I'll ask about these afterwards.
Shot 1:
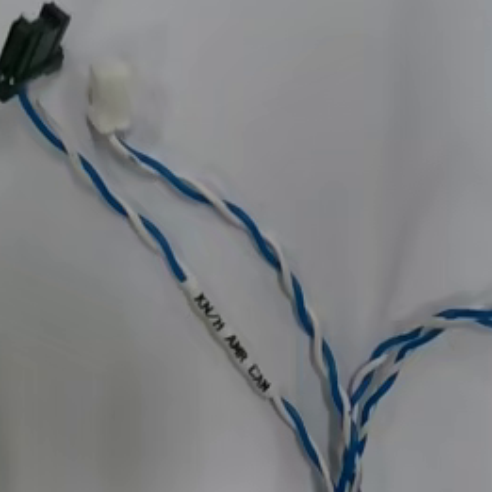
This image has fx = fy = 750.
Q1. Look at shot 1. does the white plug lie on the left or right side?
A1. left

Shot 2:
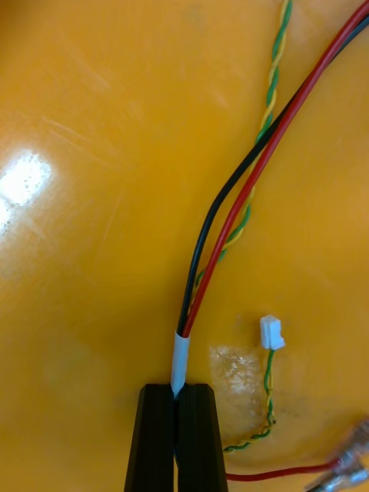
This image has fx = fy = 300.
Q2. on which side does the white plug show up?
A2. right

